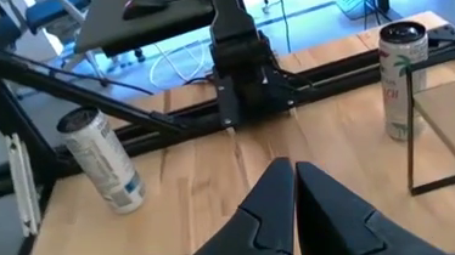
With respect to the silver can at (x=93, y=143), the palm-print can at (x=404, y=50) is positioned to the right in the frame.
Vertical direction in the photo, the palm-print can at (x=404, y=50) to the silver can at (x=93, y=143): down.
